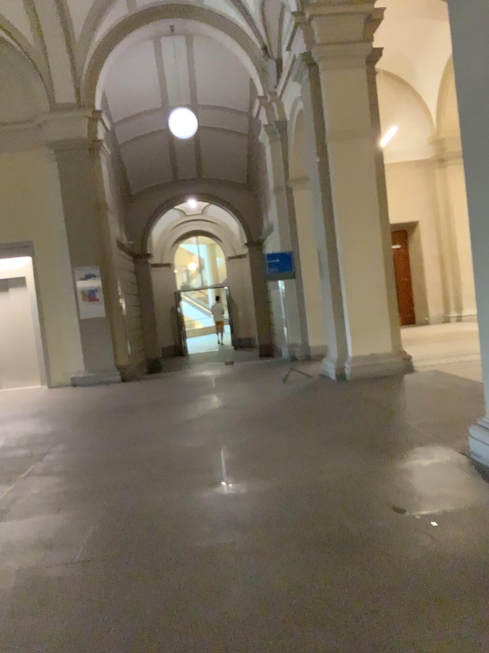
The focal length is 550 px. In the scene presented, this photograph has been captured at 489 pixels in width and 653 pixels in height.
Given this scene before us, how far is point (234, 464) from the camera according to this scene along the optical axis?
3988mm

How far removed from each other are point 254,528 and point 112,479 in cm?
147

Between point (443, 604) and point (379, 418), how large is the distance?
2.80m

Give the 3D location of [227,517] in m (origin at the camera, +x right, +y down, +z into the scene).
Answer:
(-0.10, 1.07, 3.03)

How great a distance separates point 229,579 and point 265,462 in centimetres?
164

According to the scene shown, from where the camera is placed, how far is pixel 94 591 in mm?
2381

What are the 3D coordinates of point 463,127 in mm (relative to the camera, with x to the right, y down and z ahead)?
(1317, -1188, 3299)

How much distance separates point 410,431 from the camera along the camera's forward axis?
4273mm

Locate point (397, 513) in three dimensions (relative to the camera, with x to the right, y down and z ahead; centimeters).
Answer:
(79, 98, 284)

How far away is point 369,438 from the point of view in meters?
4.22

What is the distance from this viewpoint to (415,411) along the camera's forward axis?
4855 mm

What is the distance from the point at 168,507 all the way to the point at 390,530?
1.32 metres

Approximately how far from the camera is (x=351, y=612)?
2021mm

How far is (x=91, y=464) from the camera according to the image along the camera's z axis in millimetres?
4340

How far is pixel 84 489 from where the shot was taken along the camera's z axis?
377 cm

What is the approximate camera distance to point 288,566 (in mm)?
2408

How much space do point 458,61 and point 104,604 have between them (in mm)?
3440
